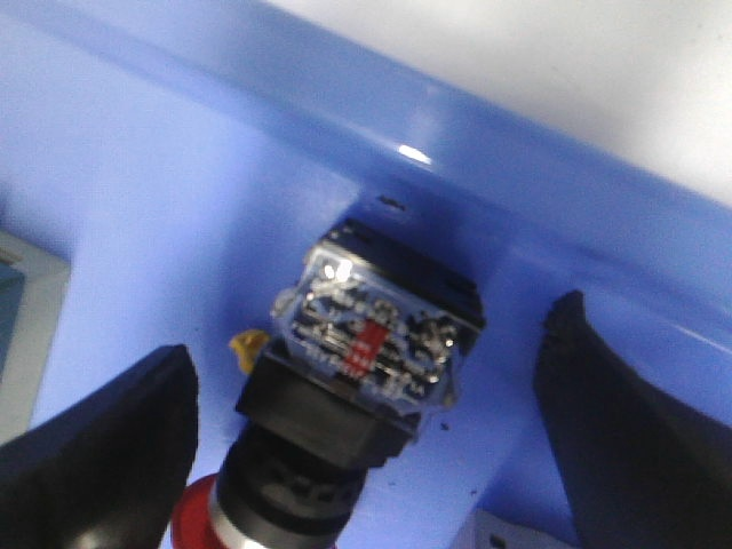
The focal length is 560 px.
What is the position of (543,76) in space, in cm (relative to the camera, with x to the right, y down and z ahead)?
(3.6, -3.6, 11.6)

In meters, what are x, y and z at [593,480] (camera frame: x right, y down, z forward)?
(0.037, 0.038, 0.092)

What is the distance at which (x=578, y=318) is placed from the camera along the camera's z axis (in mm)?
106

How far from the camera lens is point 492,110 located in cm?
9.0

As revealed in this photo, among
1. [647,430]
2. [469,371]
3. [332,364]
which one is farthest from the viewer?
[469,371]

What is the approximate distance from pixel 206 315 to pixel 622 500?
0.095 m

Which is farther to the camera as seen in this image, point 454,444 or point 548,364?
point 454,444

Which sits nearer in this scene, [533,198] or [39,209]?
[533,198]

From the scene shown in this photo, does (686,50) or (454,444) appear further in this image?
(454,444)

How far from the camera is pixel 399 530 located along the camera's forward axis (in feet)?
0.459

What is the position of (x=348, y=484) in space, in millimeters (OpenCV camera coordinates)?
(-4, 46, 110)

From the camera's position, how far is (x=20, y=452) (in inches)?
2.75

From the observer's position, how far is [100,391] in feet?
0.289

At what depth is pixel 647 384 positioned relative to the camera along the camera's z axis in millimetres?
84

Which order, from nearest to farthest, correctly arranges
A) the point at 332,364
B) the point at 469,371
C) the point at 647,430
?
the point at 647,430 → the point at 332,364 → the point at 469,371

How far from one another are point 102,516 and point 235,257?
0.063 meters

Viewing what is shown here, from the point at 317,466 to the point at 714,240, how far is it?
79 millimetres

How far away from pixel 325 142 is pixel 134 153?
0.151ft

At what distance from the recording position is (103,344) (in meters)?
0.141

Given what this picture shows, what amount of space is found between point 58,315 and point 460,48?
0.114 metres

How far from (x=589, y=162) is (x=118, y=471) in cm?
8.5

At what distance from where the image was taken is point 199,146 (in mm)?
126

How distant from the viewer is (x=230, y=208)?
0.128 metres
